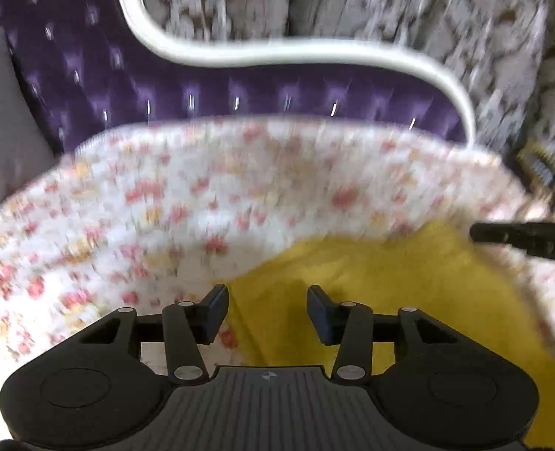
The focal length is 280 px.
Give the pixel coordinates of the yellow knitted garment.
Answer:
(402, 277)

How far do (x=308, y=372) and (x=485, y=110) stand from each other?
75.4 centimetres

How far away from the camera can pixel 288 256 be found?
0.657ft

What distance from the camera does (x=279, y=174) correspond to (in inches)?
12.81

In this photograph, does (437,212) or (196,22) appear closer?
(437,212)

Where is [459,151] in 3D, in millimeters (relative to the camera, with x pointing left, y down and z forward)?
(-404, -164, 499)

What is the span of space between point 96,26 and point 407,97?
63.1 centimetres

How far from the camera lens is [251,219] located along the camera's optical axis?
25.1 cm

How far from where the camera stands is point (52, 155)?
1.139 ft

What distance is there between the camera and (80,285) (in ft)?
0.53

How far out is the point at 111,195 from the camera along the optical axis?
10.76 inches

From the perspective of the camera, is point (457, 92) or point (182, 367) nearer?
point (182, 367)

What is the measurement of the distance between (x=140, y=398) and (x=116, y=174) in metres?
0.34

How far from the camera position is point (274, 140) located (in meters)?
0.41

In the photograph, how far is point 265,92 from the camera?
1.520ft

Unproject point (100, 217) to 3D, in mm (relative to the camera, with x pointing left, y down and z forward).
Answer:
(181, -9, 240)

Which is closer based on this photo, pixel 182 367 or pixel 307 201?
pixel 182 367

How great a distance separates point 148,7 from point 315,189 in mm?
499
